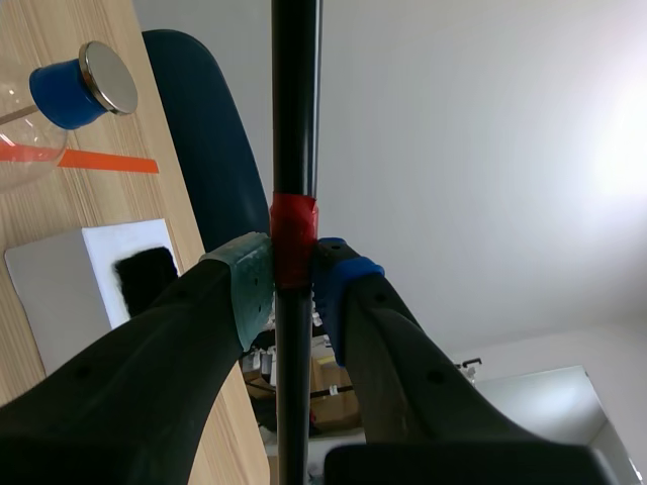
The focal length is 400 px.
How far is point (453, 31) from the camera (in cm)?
124.3
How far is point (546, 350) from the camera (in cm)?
256.8
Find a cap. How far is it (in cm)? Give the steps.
Pixel: (96, 80)
Opposite edges: (41, 111), (126, 69)
Size in pixels = sqrt((126 - 41)^2 + (111 - 69)^2) = 95 px
Real size: about 6.0 cm
Distance = focal length * real size / size in pixels = 400 * 6.0 / 95 = 25.3 cm
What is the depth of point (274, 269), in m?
0.123
